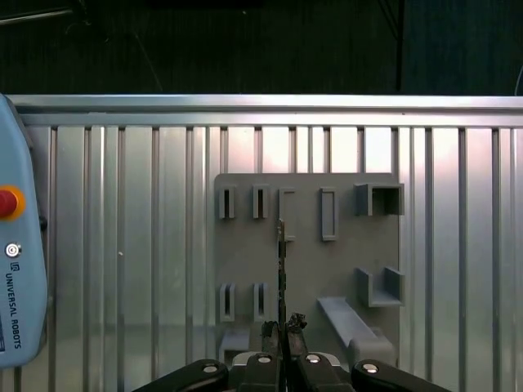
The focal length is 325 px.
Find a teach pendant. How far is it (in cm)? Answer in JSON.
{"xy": [16, 260], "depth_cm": 33.2}
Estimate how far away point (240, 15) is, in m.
1.168
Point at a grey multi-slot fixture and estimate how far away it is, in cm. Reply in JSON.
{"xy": [306, 253], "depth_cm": 36.3}
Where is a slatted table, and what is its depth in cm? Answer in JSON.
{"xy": [458, 245], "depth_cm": 37.1}
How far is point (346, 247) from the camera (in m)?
0.364
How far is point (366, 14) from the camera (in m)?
1.184
